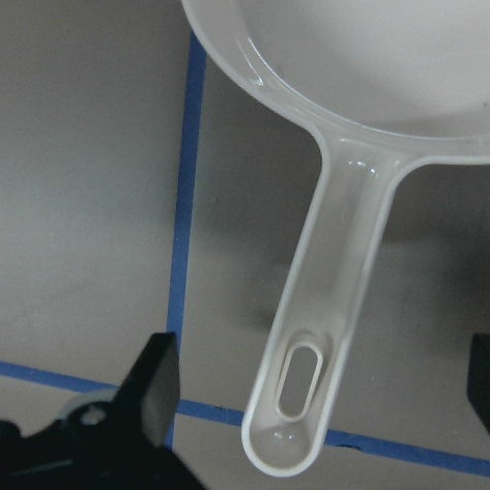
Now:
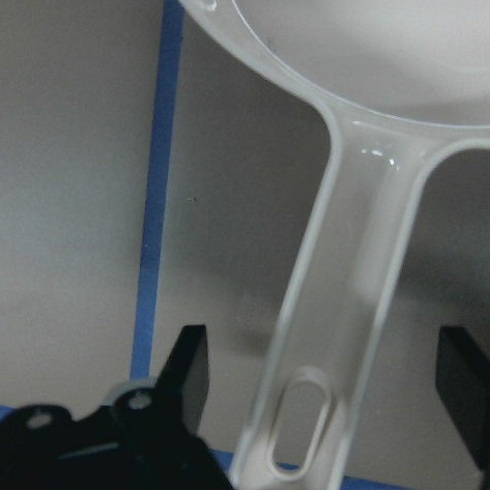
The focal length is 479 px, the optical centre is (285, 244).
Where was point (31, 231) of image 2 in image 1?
[82, 228]
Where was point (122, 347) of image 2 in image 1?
[158, 324]
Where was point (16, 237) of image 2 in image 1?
[69, 233]
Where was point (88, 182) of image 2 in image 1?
[129, 187]
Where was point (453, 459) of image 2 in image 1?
[435, 417]
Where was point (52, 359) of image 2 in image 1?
[100, 335]
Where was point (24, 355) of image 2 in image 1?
[76, 331]
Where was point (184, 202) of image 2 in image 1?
[209, 203]
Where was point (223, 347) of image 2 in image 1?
[242, 324]
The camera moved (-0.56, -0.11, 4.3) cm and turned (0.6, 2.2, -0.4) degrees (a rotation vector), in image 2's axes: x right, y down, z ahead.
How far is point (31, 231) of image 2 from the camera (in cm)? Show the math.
Same point in image 1: (82, 228)
Lens distortion: small
Without the rotation = (82, 228) rotated by (-0.6, -2.2, 0.4) degrees = (60, 231)
Shift in x = 60 − 31 = 29 px
Pixels from centre = 60 − 285 = -225 px
Depth = (focal length × move right − pixels from centre × move ahead) ÷ shift = (479 × (-0.56) − (-225) × 4.3) ÷ 29 = (-268.24 − (-967.5)) ÷ 29 = 699.26 ÷ 29 = 24.1 cm
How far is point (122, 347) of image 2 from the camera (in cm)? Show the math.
Same point in image 1: (158, 324)
Lens distortion: small
Without the rotation = (158, 324) rotated by (-0.6, -2.2, 0.4) degrees = (137, 329)
Shift in y = 329 − 347 = -18 px
Pixels from centre = 329 − 244 = 85 px
Depth = (focal length × move down − pixels from centre × move ahead) ÷ shift = (479 × (-0.11) − 85 × 4.3) ÷ (-18) = (-52.69 − 365.5) ÷ (-18) = -418.19 ÷ (-18) = 23.2 cm
